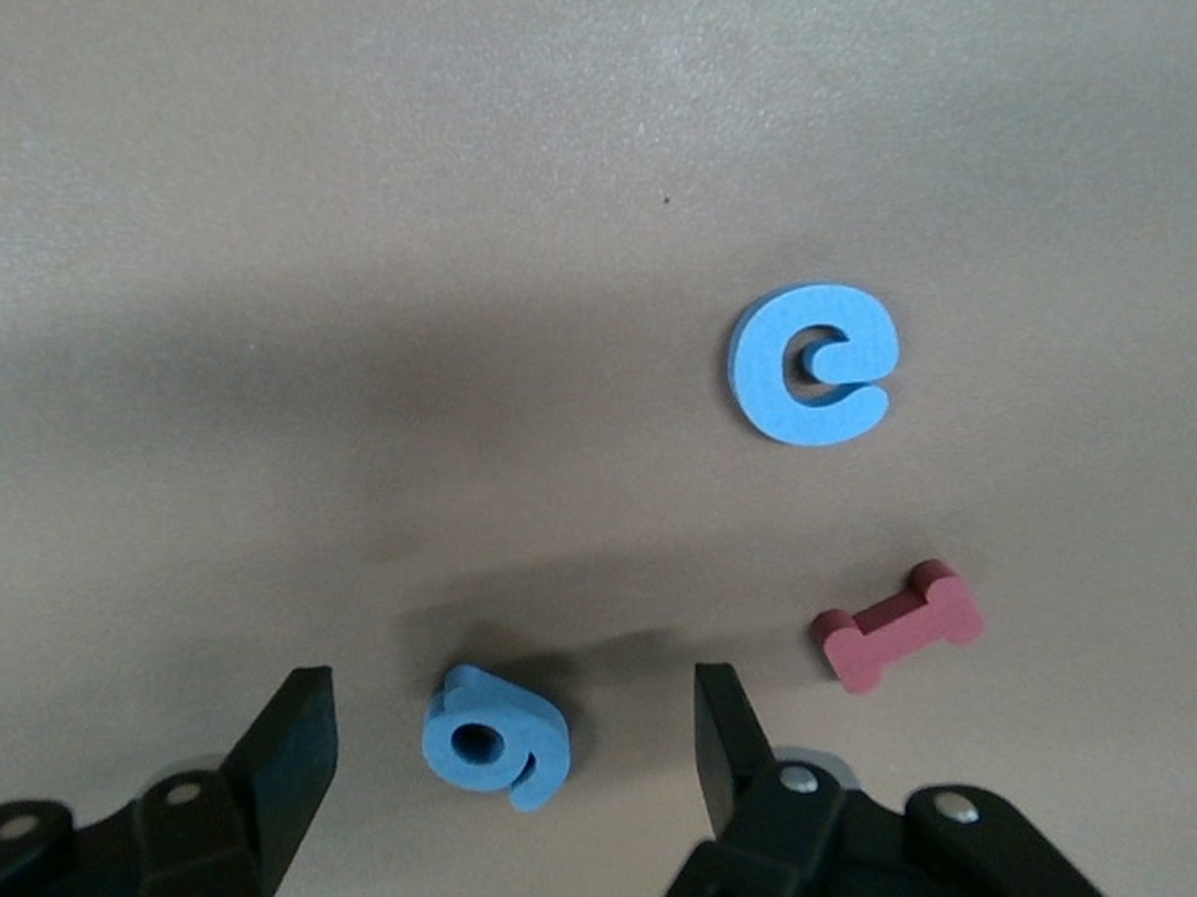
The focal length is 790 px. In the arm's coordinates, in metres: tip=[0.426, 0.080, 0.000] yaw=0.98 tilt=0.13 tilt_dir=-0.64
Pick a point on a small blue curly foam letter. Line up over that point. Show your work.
Small blue curly foam letter: pixel (496, 739)
Spot straight below the gripper: (514, 685)
Gap right in the image ≈ -0.005 m
Gap up in the image ≈ -0.016 m
Image right, in the arm's axes = (cos(yaw), sin(yaw)) = (cos(0.98), sin(0.98)) = (0.557, 0.830)
Image up, in the arm's axes = (-sin(yaw), cos(yaw)) = (-0.830, 0.557)
Move = gap right × image right + gap up × image up = -0.005 × (0.557, 0.830) + (-0.016) × (-0.830, 0.557) = (0.010, -0.013) m
Target = tip + move = (0.426, 0.080) + (0.010, -0.013) = (0.436, 0.067) m
Distance to move = √(0.010² + (-0.013)²) = 0.016 m
Lined up already (within 0.02 m)? 0.016 < 0.02, so yes
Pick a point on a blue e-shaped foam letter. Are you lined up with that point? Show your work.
Blue e-shaped foam letter: pixel (816, 363)
Spot straight below the gripper: (514, 685)
Gap right in the image ≈ 0.060 m
Gap up in the image ≈ 0.069 m
Image right, in the arm's axes = (cos(yaw), sin(yaw)) = (cos(0.98), sin(0.98)) = (0.557, 0.830)
Image up, in the arm's axes = (-sin(yaw), cos(yaw)) = (-0.830, 0.557)
Move = gap right × image right + gap up × image up = 0.060 × (0.557, 0.830) + 0.069 × (-0.830, 0.557) = (-0.024, 0.088) m
Target = tip + move = (0.426, 0.080) + (-0.024, 0.088) = (0.402, 0.168) m
Distance to move = √((-0.024)² + 0.088²) = 0.091 m
Lined up (within 0.02 m)? 0.091 ≥ 0.02, so no
